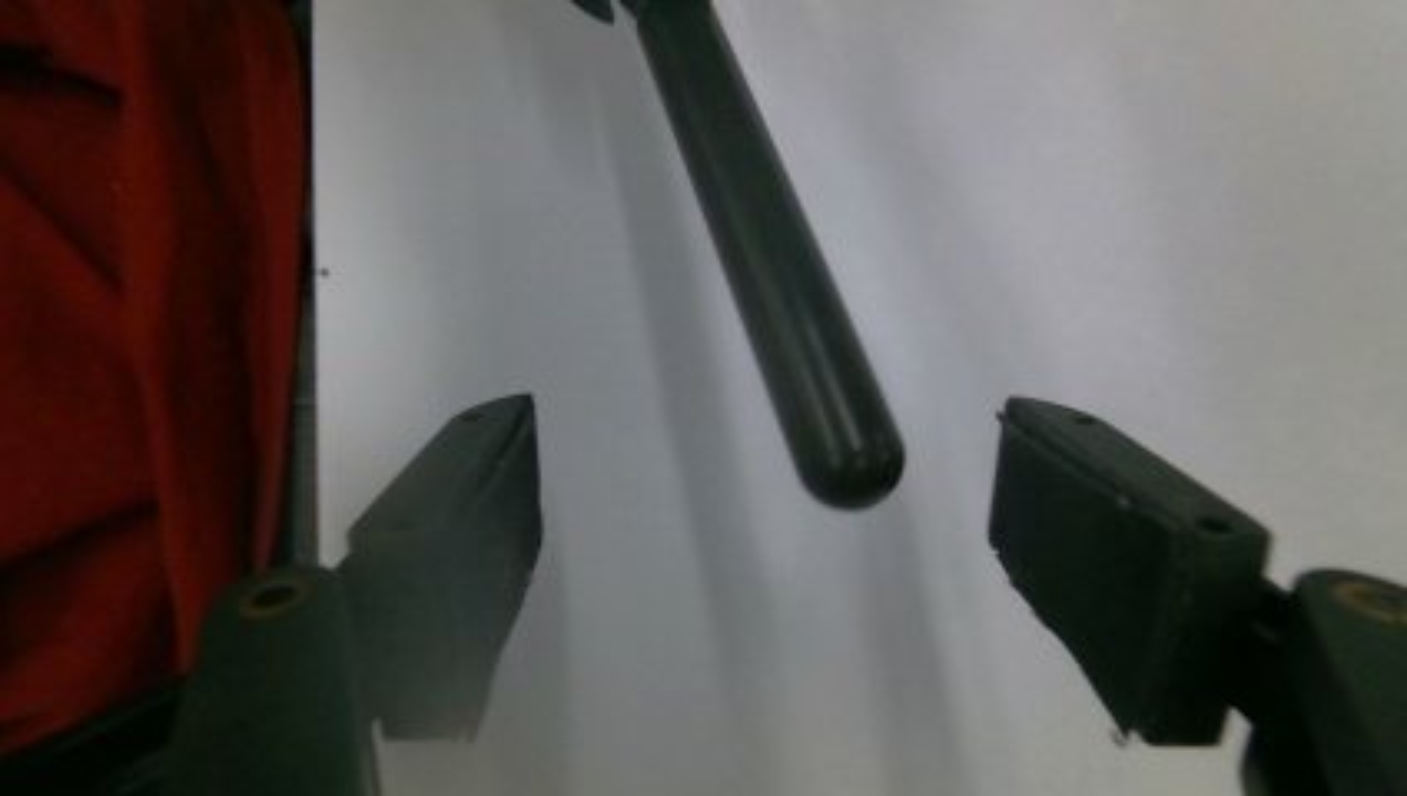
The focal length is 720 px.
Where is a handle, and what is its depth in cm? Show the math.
Location: (827, 399)
Edges: (724, 267), (806, 232)
Apparent span = sqrt((806 - 724)^2 + (267 - 232)^2) = 89 px
True span ≈ 1.0 cm
Distance from the camera = focal length * true span / apparent span = 720 * 1.0 / 89 = 8.1 cm
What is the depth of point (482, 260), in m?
0.17
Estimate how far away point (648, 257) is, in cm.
16.1
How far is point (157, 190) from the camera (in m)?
0.21
